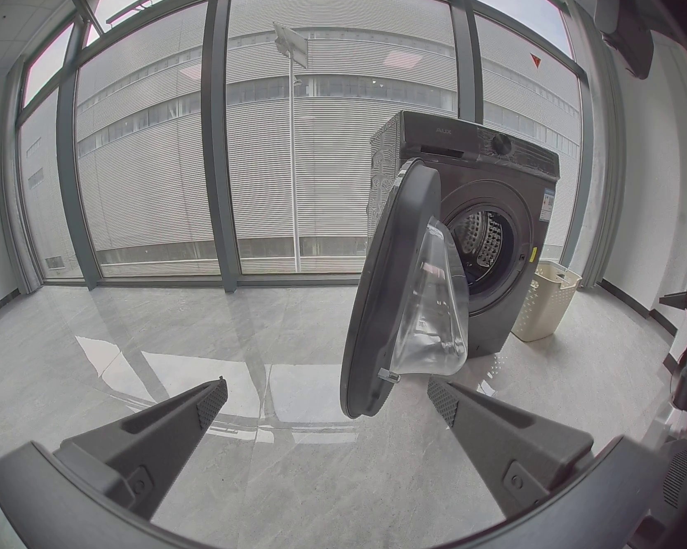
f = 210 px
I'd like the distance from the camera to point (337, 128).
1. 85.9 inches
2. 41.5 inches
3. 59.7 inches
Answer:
2.
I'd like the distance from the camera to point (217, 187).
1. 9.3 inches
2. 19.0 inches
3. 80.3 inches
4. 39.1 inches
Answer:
4.
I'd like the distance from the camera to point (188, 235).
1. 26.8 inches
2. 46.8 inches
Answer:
2.
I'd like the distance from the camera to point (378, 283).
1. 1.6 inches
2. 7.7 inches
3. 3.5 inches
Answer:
2.
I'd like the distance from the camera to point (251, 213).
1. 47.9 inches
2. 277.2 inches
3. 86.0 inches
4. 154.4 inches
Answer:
1.
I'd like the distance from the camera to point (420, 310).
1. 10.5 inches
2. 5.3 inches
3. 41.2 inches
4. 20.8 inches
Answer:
1.
